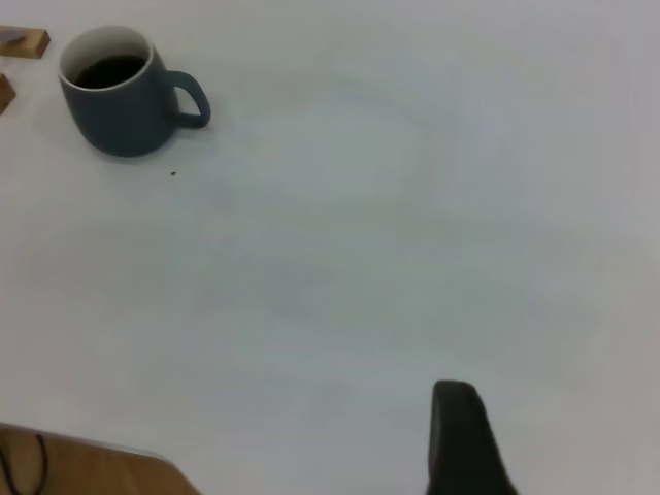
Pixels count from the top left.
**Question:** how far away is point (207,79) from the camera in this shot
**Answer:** 65.1 cm

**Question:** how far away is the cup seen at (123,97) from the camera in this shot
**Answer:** 53.8 cm

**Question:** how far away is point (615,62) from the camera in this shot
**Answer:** 65.8 cm

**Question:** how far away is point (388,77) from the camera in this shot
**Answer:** 65.1 cm

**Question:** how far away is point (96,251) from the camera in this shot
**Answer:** 54.8 cm

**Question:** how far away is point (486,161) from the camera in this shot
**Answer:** 59.4 cm

